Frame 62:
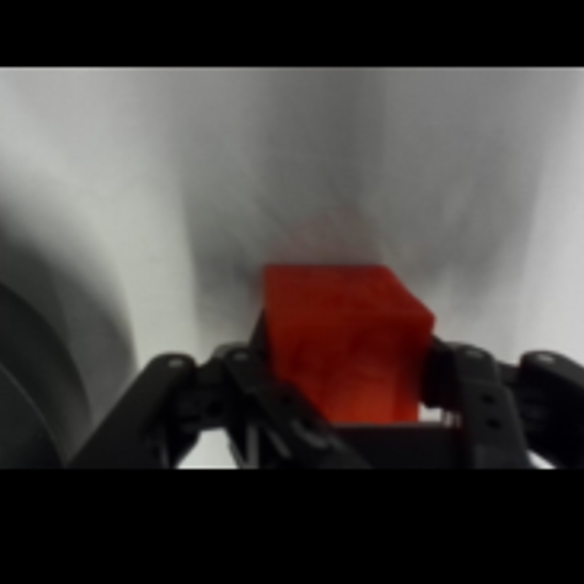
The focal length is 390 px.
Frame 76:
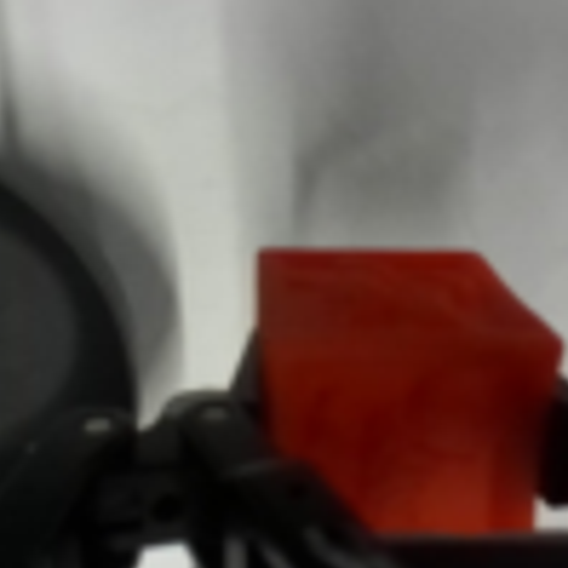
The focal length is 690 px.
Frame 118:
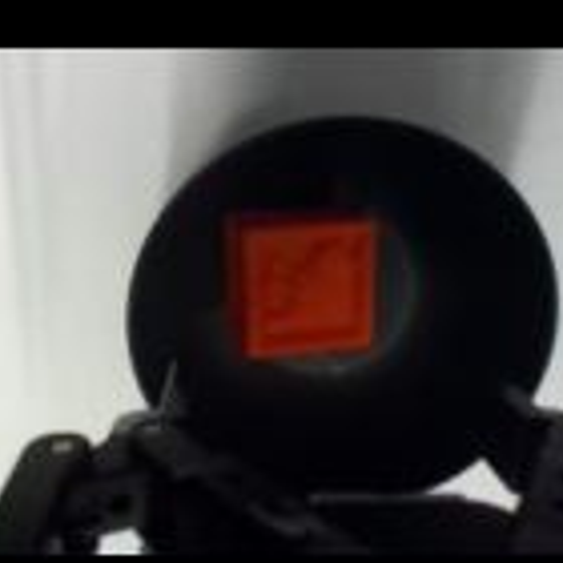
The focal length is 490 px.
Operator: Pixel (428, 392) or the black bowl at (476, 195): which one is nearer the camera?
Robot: the black bowl at (476, 195)
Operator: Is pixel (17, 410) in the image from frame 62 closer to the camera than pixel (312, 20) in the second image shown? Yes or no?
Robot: yes
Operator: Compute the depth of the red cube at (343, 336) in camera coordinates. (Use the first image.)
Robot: 12.3 cm
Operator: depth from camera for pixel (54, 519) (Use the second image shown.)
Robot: 9.0 cm
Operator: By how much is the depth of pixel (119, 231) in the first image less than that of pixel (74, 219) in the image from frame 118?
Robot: 8.9 cm
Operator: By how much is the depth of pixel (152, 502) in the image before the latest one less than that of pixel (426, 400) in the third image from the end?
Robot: 2.3 cm
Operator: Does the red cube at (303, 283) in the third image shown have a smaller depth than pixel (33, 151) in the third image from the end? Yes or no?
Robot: no
